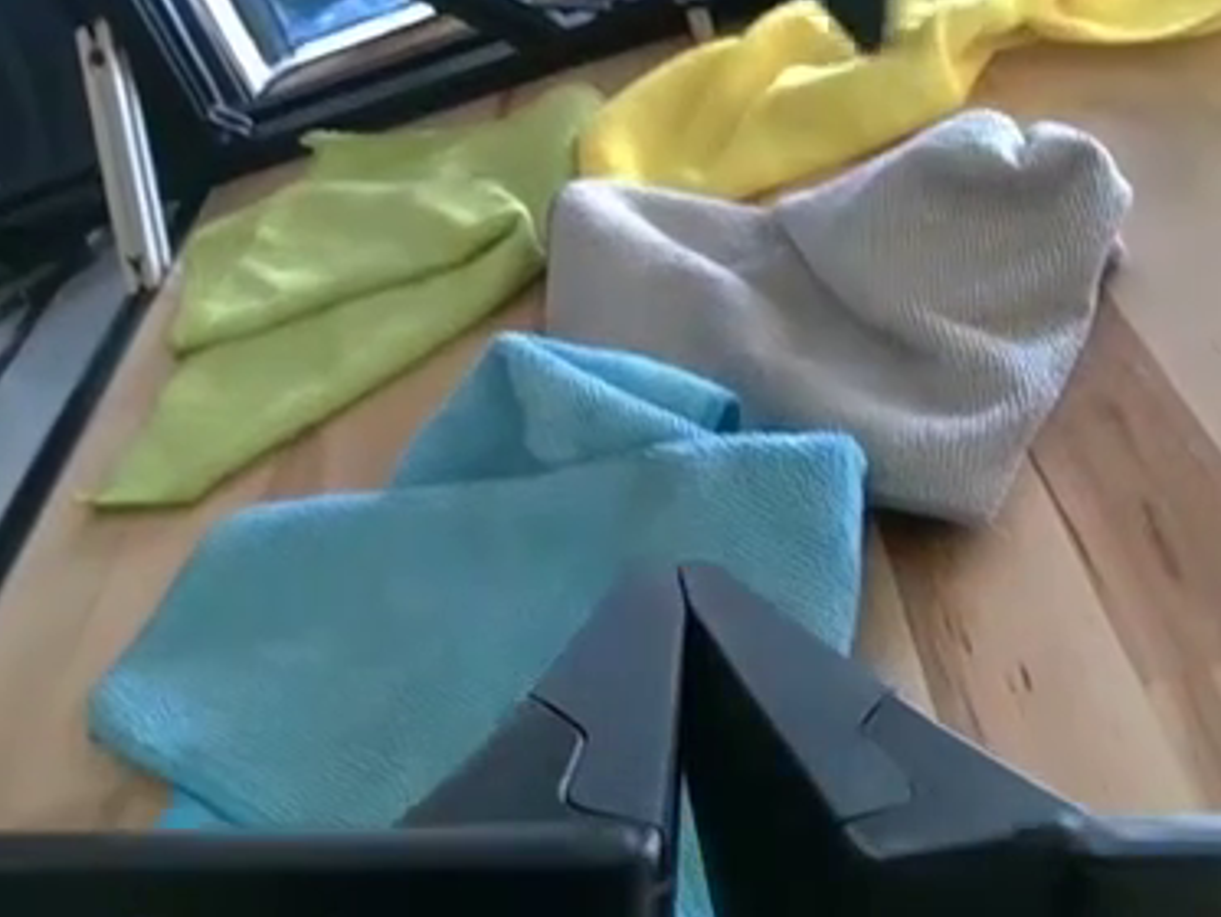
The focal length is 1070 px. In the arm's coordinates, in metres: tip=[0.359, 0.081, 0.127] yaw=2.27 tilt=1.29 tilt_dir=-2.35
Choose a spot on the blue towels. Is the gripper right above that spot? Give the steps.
Blue towels: pixel (499, 519)
Going straight down, the gripper lands: below the image
Error right in the image ≈ -0.071 m
Error up in the image ≈ 0.150 m
Image right, in the arm's axes = (cos(yaw), sin(yaw)) = (cos(2.27), sin(2.27)) = (-0.644, 0.765)
Image up, in the arm's axes = (-sin(yaw), cos(yaw)) = (-0.765, -0.644)
Move = error right · image right + error up · image up = -0.071 · (-0.644, 0.765) + 0.150 · (-0.765, -0.644) = (-0.069, -0.151) m
New position = tip + move = (0.359, 0.081) + (-0.069, -0.151) = (0.290, -0.070) m
Distance to move = √((-0.069)² + (-0.151)²) = 0.166 m
Lined up (within 0.02 m)? 0.166 ≥ 0.02, so no
